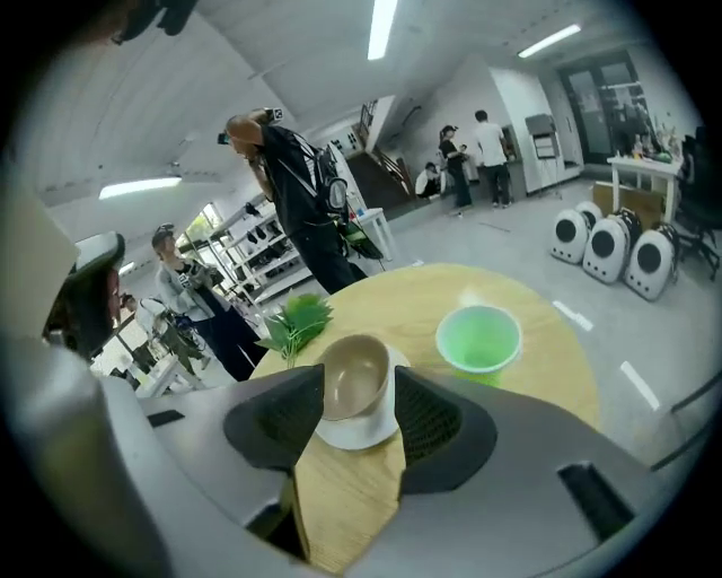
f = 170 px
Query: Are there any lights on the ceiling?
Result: Yes, there are.
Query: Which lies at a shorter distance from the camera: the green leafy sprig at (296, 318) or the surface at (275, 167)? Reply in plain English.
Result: The green leafy sprig at (296, 318) is in front.
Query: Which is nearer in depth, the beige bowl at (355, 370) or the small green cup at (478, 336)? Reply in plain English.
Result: The small green cup is closest.
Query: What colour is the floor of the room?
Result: The floor is light grey.
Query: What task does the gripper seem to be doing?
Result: It seems to be picking up a cup from a saucer or setting it down there.
